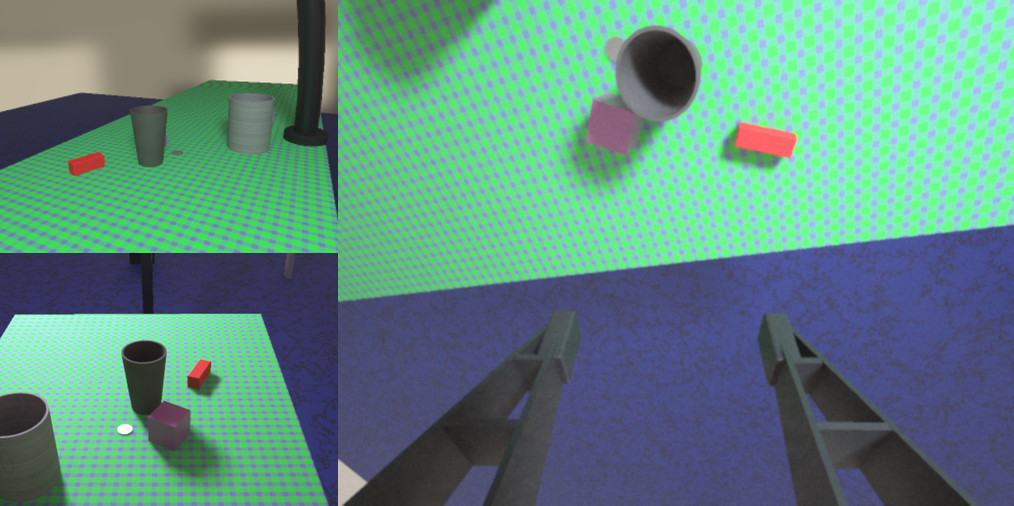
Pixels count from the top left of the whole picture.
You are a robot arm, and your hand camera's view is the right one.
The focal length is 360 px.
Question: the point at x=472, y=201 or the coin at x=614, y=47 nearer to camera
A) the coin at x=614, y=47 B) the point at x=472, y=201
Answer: A) the coin at x=614, y=47

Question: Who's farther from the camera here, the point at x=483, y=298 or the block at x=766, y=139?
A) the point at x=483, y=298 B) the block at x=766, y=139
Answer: A) the point at x=483, y=298

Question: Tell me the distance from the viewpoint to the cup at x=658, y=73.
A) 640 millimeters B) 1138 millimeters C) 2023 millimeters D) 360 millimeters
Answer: D) 360 millimeters

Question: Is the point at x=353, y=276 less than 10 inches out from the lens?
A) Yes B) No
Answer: B) No

